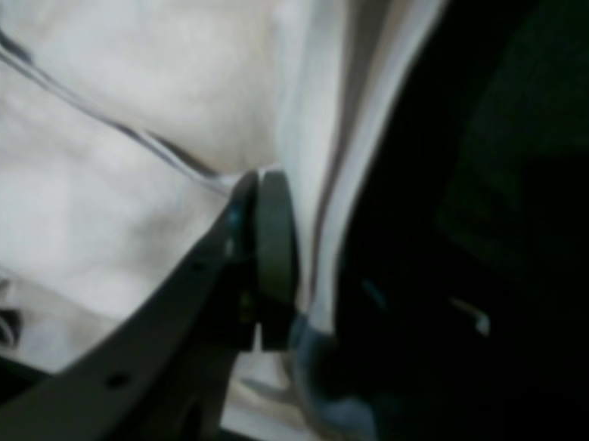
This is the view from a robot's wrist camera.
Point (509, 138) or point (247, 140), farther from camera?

point (247, 140)

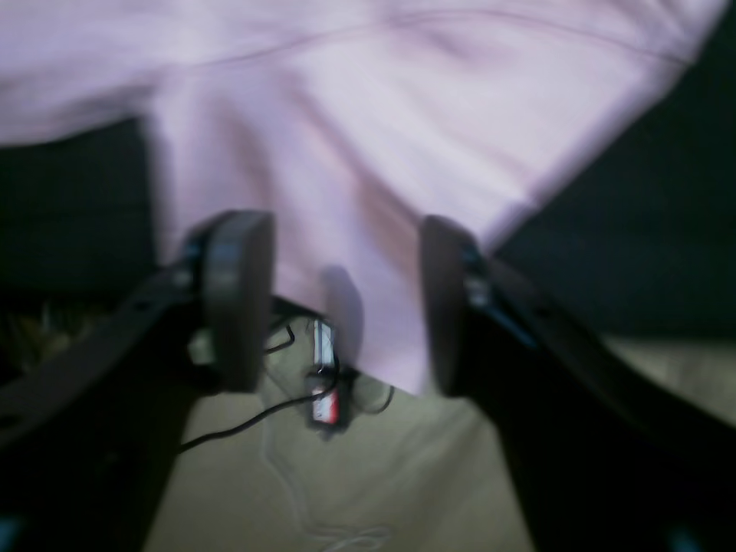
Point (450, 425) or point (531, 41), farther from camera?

point (450, 425)

